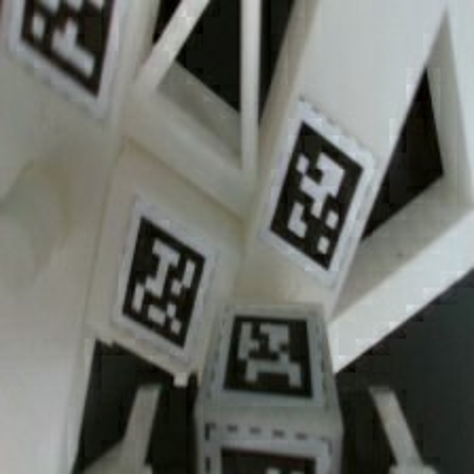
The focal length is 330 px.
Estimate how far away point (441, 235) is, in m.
0.178
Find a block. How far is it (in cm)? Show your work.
Pixel: (267, 403)
Opposite edges: (199, 389), (335, 389)
Span in pixels = 335 − 199 = 136 px
Real span ≈ 2.8 cm
Depth = focal length × real span / span in pixels = 330 × 2.8 / 136 = 6.8 cm
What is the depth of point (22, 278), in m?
0.082
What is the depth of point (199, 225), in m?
0.098
